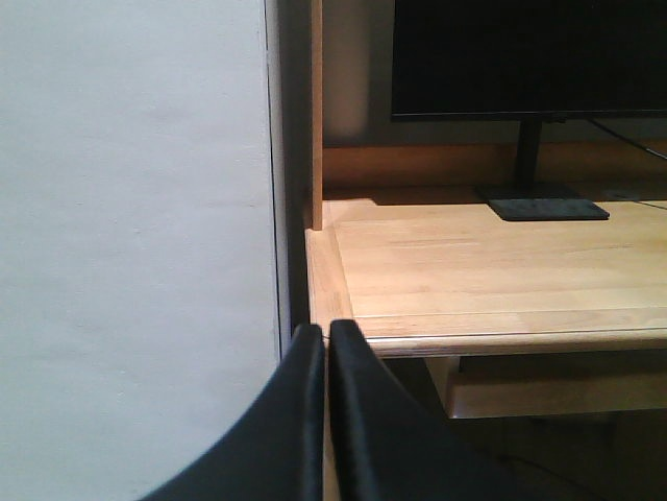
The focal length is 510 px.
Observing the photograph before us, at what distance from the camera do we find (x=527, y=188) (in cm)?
95.3

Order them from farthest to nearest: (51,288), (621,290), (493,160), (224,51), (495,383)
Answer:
(493,160) → (51,288) → (224,51) → (621,290) → (495,383)

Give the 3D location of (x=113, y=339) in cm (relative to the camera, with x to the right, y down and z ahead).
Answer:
(-34.2, 18.2, 84.6)

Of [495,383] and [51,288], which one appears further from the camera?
[51,288]

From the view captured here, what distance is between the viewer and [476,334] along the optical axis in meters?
0.536

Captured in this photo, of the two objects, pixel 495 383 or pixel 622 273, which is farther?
pixel 622 273

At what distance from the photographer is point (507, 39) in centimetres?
79.4

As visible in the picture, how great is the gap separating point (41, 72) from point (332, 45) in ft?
1.634

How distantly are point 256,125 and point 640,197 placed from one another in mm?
696

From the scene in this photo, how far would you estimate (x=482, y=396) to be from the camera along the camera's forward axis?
1.865 ft

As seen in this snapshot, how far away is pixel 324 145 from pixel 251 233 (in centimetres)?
31.7

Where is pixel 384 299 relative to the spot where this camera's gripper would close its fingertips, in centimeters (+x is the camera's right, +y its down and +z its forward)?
(7.0, 5.3, 47.9)

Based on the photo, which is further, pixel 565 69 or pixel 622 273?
pixel 565 69

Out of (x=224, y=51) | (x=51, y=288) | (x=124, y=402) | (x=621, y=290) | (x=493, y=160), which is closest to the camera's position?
(x=621, y=290)

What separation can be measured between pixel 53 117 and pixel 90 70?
86 mm

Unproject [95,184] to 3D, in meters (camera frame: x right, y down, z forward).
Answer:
(-0.331, -0.063, 0.753)

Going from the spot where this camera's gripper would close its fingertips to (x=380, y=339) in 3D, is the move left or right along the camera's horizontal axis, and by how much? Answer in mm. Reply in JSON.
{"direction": "right", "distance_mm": 58}

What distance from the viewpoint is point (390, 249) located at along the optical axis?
728mm

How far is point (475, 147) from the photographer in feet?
3.281

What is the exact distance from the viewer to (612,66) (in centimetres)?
82.5

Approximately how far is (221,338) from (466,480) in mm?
831

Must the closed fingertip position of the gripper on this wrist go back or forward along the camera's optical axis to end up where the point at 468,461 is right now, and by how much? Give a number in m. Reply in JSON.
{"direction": "back", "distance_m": 0.054}

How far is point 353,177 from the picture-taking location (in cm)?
100.5

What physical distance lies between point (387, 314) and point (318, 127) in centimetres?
30.1

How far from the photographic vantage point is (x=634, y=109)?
0.857 m

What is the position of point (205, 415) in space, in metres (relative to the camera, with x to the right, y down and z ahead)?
(-0.207, 0.331, 0.914)

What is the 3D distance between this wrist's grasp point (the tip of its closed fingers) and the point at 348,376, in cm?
3.0
